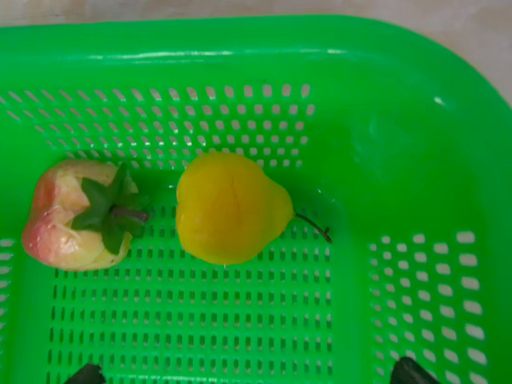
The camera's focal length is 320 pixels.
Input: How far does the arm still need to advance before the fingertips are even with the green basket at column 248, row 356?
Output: 0.061 metres.
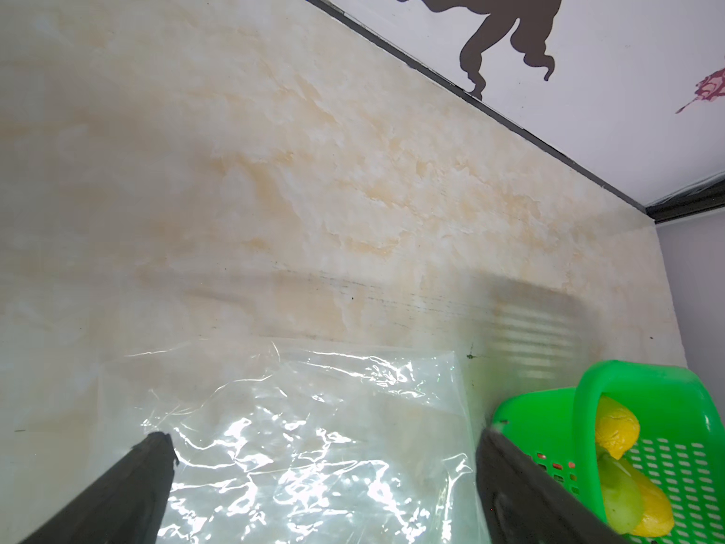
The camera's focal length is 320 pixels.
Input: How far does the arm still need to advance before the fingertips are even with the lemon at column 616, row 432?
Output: 0.123 metres.
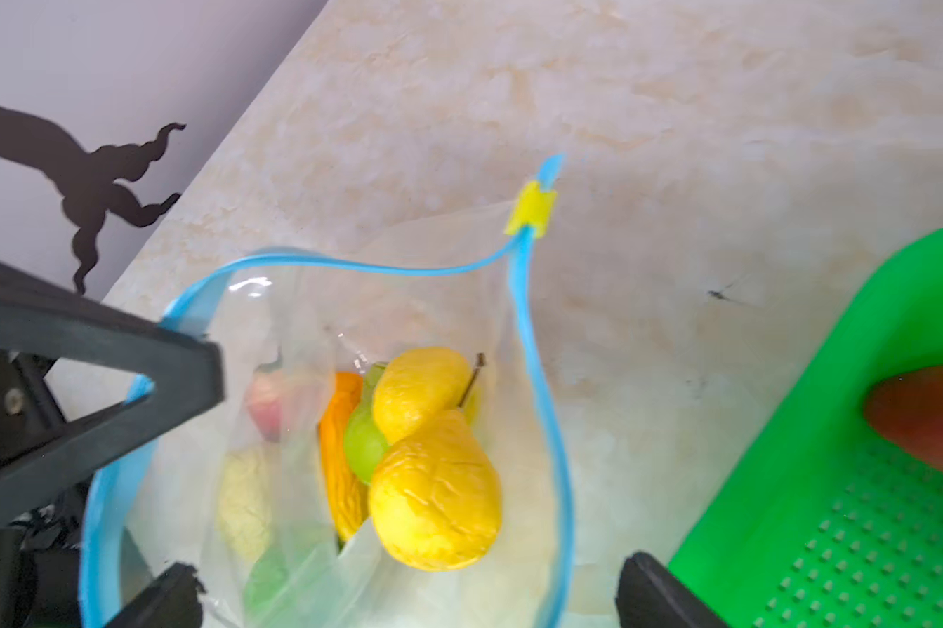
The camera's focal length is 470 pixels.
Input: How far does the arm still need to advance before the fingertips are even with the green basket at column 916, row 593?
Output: 0.079 metres.
